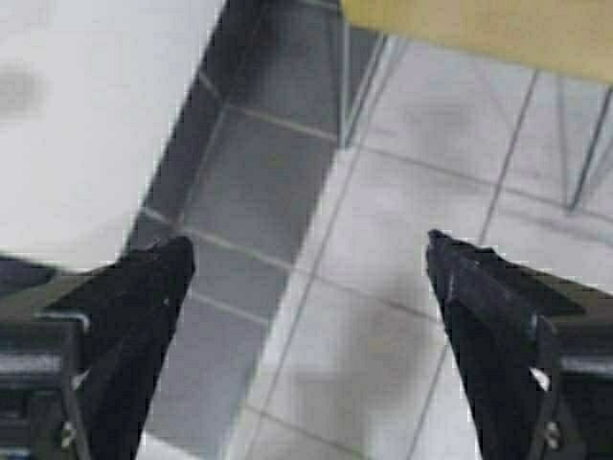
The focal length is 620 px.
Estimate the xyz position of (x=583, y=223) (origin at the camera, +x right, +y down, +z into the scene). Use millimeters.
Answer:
(461, 13, 1143)

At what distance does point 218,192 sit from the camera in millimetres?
1263

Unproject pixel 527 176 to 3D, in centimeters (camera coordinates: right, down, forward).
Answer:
(36.6, -7.6, 117.5)

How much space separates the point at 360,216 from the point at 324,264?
4.62 inches

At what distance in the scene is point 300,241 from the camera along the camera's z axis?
3.996 feet

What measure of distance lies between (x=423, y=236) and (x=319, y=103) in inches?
13.54

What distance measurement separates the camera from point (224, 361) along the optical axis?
1.198m

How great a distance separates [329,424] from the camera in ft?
3.773

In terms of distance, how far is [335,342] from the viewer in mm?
1176

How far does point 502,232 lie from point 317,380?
44.7cm

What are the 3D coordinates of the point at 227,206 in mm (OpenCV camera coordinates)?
(-216, -21, 1254)

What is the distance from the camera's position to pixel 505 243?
1.162 metres

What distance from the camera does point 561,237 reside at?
3.759 feet

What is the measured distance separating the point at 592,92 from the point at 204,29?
0.738 m

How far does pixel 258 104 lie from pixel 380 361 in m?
0.574

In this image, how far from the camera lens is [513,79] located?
1211 mm

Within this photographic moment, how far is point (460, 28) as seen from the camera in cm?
77.6

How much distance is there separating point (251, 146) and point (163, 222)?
9.25 inches
